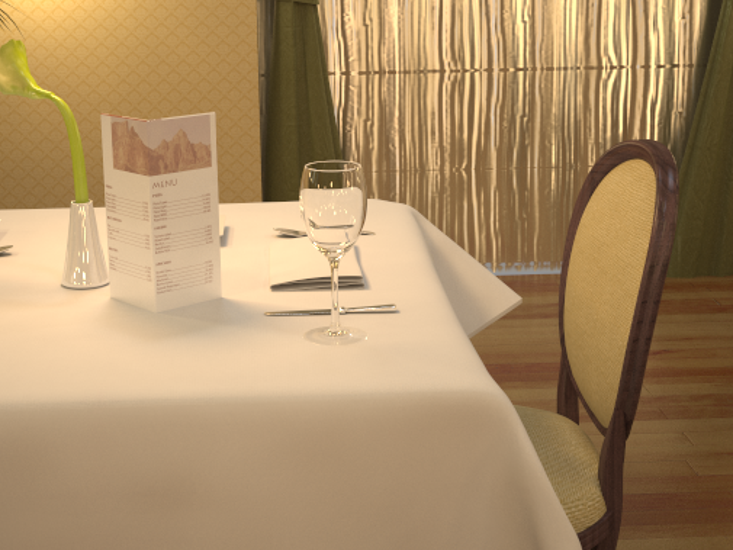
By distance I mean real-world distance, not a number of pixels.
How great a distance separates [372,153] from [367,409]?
11.0 ft

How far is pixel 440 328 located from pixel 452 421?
0.23 metres

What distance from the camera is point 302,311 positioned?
5.93 ft

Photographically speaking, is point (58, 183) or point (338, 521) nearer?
point (338, 521)

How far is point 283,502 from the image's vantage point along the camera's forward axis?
153cm

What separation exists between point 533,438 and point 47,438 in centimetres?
85

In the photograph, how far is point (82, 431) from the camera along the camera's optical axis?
58.5 inches

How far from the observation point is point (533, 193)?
4891 millimetres

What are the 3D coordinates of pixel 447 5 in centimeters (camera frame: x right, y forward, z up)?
(30, 469, 99)

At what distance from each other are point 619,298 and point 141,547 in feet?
2.66

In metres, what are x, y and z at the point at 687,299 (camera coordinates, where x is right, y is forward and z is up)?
(1.12, 4.57, -0.08)

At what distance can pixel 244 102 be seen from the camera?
4.54 metres

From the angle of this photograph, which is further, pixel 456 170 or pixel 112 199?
pixel 456 170

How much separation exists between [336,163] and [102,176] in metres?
3.04

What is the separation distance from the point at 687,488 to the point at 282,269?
1458mm

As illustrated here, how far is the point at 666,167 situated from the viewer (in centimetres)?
189

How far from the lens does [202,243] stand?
1.85m

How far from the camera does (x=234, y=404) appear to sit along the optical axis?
1501 mm

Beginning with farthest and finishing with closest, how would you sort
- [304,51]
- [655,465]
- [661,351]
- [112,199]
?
[304,51] > [661,351] > [655,465] > [112,199]

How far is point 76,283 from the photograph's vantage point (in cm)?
193

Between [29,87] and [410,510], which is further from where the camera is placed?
[29,87]

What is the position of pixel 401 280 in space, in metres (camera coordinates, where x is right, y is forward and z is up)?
(0.05, 1.97, -0.01)

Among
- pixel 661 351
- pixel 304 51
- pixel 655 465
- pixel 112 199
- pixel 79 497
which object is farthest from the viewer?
pixel 304 51
